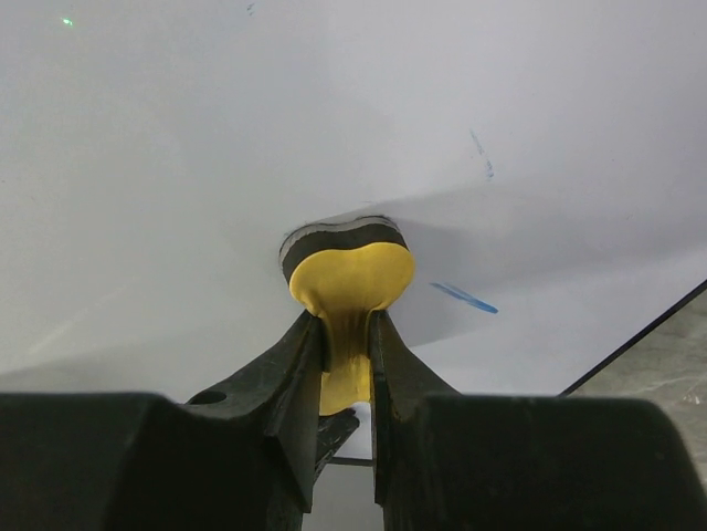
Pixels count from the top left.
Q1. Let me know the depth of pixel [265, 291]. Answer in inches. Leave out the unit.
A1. 6.8

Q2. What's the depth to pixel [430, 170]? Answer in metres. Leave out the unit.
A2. 0.149

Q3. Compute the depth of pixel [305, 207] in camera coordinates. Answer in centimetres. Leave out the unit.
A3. 15.6

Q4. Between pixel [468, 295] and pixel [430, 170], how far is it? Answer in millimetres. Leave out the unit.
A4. 63

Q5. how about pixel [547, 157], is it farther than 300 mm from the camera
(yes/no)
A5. No.

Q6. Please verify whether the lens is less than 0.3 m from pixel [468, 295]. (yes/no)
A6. Yes.

